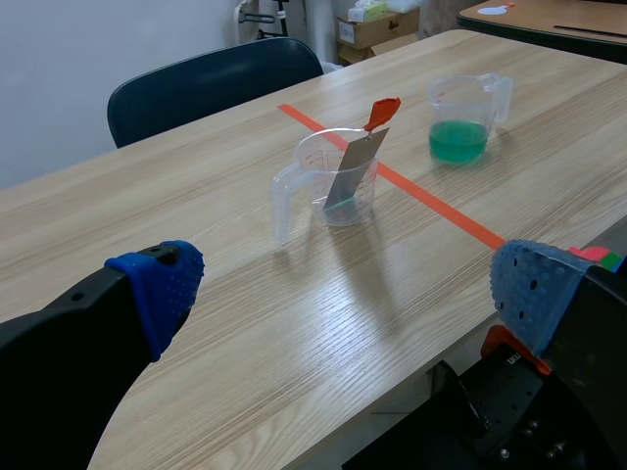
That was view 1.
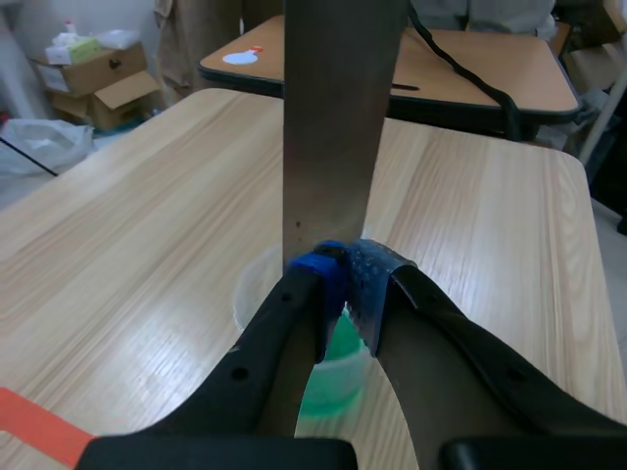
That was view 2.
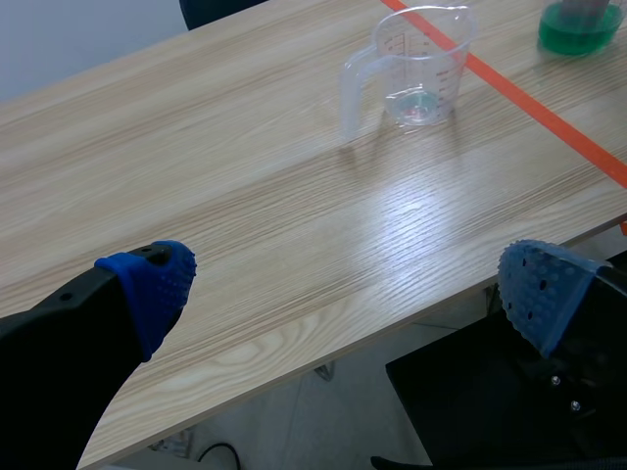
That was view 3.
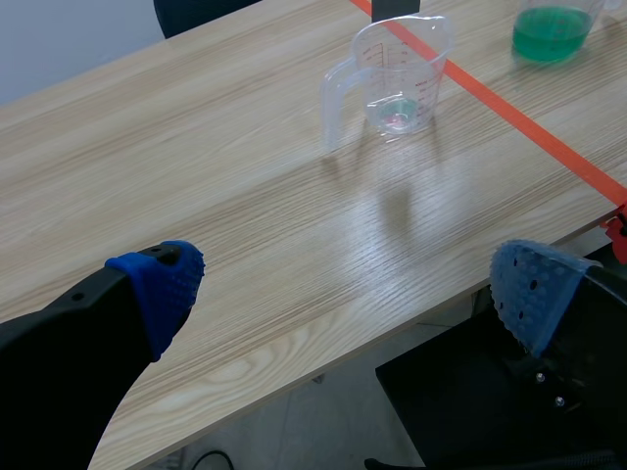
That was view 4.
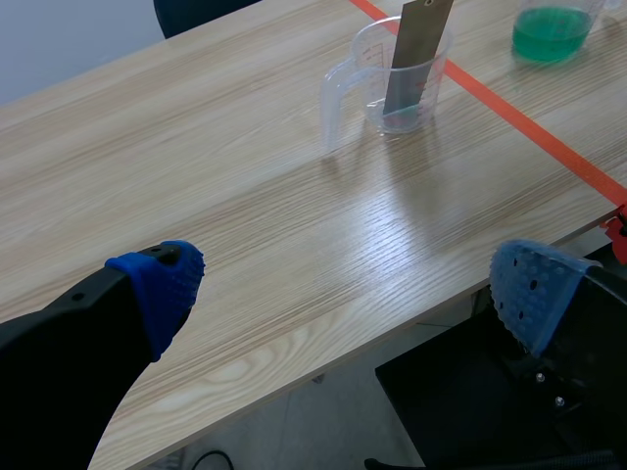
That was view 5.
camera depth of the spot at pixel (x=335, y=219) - 36.0 cm
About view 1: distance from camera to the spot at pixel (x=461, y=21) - 110.2 cm
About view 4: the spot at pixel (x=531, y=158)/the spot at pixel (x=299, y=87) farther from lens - the spot at pixel (x=299, y=87)
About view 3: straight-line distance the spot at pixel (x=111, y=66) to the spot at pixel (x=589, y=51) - 64.9 cm
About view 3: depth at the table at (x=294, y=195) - 37.9 cm
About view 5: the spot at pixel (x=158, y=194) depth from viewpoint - 41.8 cm
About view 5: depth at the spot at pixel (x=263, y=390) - 28.4 cm
